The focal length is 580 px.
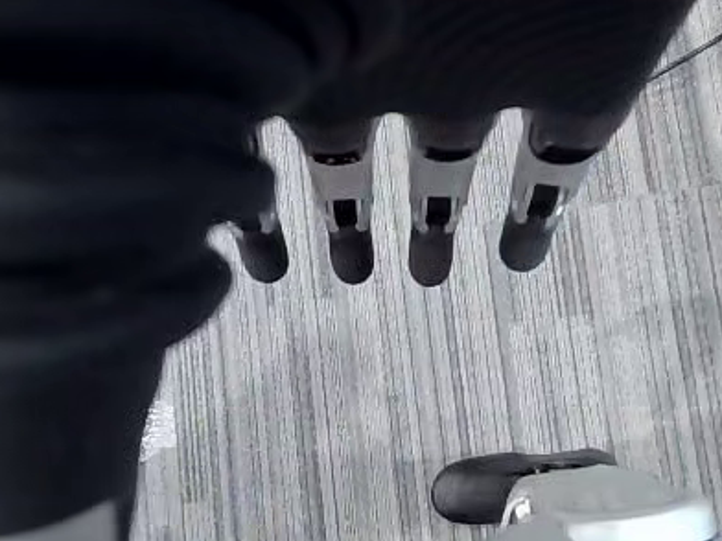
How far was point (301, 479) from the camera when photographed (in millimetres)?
600

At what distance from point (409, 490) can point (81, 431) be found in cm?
54.5

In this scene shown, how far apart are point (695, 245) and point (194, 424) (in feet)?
1.870

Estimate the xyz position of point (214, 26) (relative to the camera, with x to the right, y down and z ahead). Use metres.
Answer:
(-0.016, -0.026, 0.067)

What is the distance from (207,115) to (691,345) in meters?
0.634

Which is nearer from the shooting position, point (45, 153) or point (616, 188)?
point (45, 153)

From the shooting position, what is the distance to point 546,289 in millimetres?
618

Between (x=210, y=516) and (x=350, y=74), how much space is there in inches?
24.86

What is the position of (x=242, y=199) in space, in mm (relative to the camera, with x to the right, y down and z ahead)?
(-16, -9, 80)

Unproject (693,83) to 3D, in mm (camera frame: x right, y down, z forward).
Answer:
(350, -194, 644)

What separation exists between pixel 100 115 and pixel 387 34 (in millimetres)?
40

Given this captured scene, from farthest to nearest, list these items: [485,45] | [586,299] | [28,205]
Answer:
[586,299], [485,45], [28,205]

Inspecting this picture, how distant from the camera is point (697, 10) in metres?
0.662

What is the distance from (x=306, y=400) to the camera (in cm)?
61.2

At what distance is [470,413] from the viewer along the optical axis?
23.87 inches

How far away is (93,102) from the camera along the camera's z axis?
65mm

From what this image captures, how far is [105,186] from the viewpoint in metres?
0.066

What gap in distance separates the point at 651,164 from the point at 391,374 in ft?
1.144

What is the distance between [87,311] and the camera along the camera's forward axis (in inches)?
2.65

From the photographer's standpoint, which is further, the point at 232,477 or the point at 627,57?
the point at 232,477

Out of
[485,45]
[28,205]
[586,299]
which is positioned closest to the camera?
[28,205]

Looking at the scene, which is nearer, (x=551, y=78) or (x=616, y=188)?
(x=551, y=78)

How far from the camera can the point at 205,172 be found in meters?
0.072
